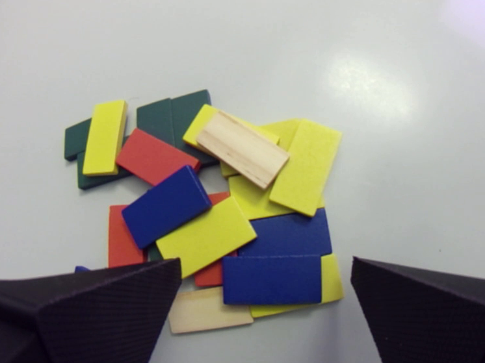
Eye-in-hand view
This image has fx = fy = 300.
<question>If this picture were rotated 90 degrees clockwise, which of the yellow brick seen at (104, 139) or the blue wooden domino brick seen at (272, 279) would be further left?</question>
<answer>the blue wooden domino brick</answer>
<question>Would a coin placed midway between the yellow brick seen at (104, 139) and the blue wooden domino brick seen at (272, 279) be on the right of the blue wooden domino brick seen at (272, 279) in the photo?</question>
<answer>no</answer>
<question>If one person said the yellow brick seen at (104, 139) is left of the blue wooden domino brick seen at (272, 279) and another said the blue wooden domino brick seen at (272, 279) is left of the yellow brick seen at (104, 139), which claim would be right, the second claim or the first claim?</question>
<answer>the first claim</answer>
